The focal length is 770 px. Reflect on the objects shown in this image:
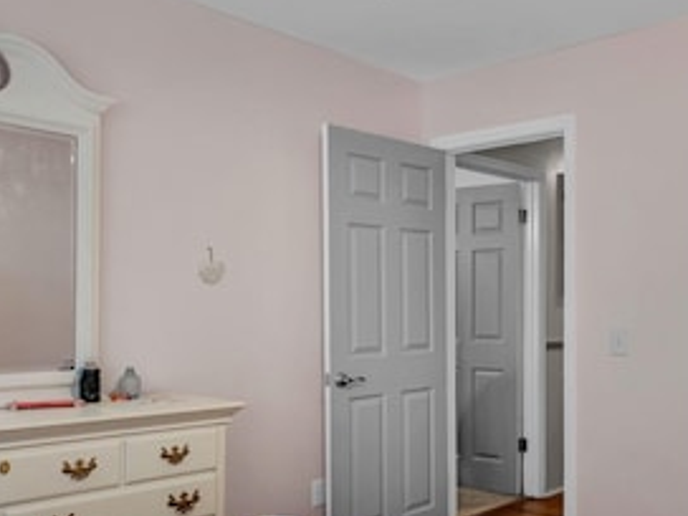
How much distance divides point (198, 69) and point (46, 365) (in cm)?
129

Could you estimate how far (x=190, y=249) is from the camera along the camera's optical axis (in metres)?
3.28

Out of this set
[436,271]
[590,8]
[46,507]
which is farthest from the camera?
[436,271]

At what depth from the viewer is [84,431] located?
2551 millimetres

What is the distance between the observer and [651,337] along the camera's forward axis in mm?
3065

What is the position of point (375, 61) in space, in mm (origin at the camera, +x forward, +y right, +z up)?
(3902, 182, 945)

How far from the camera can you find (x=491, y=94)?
12.6 feet

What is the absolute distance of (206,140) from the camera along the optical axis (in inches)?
132

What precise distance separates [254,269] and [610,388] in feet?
5.36

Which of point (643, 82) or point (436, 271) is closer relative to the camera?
point (643, 82)

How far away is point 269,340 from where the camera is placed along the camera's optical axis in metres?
3.49

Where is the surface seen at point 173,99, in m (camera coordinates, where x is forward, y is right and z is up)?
(3.29, -0.62, 0.60)

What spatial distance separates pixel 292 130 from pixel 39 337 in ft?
4.51

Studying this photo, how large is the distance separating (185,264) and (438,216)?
133 centimetres

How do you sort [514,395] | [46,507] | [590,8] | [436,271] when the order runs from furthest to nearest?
[514,395] > [436,271] > [590,8] > [46,507]

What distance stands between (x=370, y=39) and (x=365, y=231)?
86 centimetres

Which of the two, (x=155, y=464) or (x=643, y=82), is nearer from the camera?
(x=155, y=464)

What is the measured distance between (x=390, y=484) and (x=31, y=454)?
1722 mm

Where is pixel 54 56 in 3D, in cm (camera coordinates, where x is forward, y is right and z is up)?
(300, -95, 67)

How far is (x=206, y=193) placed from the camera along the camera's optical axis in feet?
11.0

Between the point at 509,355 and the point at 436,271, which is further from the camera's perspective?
the point at 509,355

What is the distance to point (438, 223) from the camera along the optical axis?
3.98m

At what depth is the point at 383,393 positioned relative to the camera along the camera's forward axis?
12.1 feet
